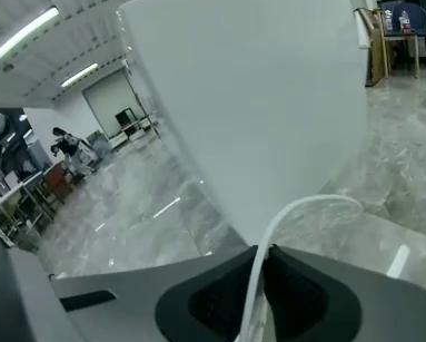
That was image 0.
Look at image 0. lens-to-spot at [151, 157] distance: 203.0cm.
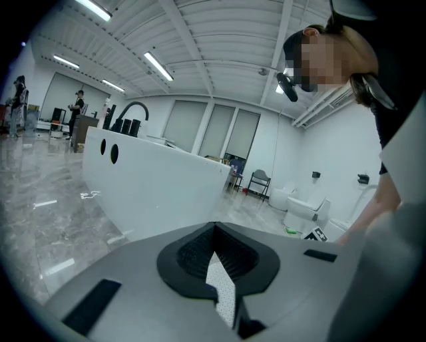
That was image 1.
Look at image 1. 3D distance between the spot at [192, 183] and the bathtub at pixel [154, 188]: 16.4cm.
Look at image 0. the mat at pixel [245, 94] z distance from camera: 28.6cm.
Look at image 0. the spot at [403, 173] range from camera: 30.9cm.
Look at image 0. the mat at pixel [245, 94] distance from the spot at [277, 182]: 21.7cm.
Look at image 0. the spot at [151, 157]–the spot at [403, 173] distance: 216.5cm.
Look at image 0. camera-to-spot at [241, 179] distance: 34.1cm.
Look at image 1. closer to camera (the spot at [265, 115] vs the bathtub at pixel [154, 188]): The bathtub at pixel [154, 188].
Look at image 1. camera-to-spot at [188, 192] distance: 30.8cm.
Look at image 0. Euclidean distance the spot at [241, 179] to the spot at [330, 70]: 39.6cm.
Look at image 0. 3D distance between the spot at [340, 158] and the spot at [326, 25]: 43.4cm.
